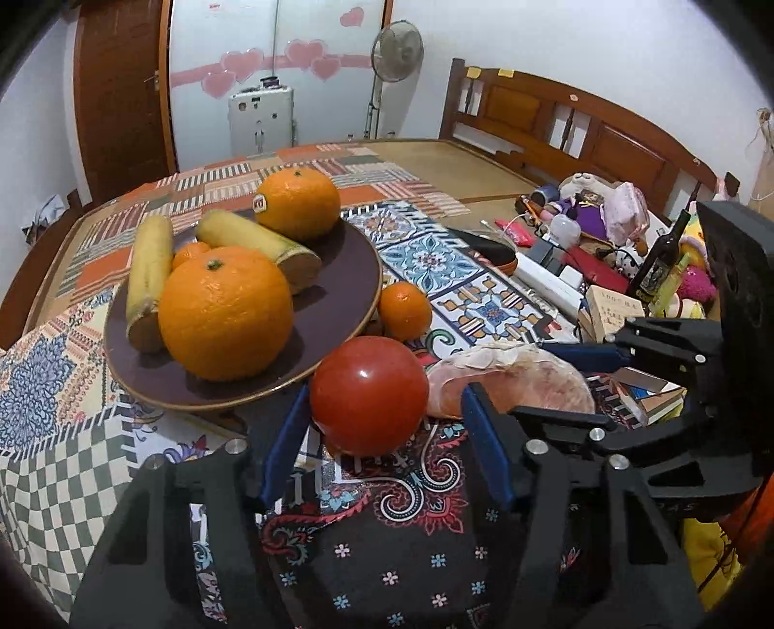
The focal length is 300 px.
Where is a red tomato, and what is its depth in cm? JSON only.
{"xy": [369, 389], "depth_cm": 10.1}
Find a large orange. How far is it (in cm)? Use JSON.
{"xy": [224, 304], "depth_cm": 10.3}
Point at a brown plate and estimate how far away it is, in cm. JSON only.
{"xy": [334, 308], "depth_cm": 16.9}
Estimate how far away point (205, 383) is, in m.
0.122
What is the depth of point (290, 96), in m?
1.237
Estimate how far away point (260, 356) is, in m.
0.117
